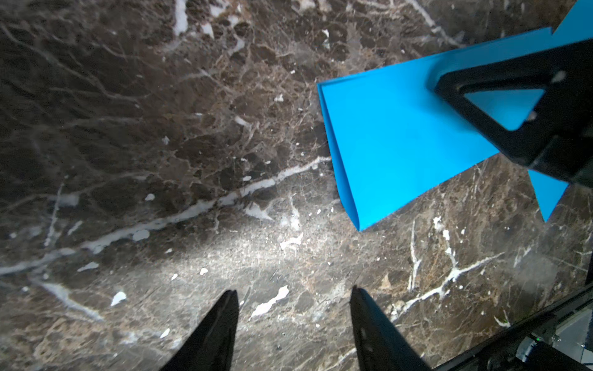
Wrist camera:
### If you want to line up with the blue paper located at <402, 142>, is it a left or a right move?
right

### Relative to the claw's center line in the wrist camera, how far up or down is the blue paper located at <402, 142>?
up by 4 cm

